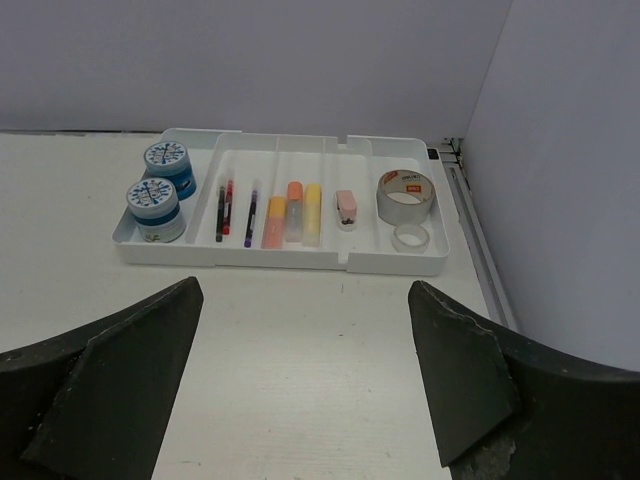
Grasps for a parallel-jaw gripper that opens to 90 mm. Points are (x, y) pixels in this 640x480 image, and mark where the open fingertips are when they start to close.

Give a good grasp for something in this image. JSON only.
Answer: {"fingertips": [[330, 214], [359, 212]]}

